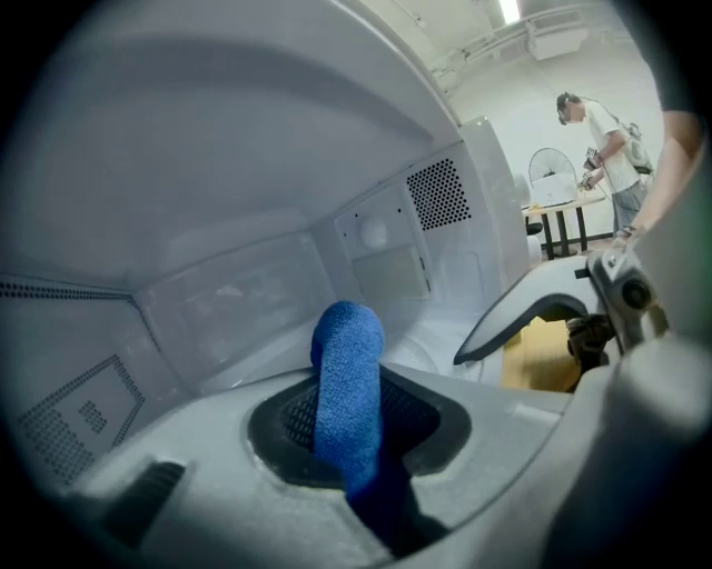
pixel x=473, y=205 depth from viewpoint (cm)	11.9
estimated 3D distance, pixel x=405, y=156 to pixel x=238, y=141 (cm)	12.9
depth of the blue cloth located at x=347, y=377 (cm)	6.4
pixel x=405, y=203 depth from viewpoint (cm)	16.1
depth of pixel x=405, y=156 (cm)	12.3
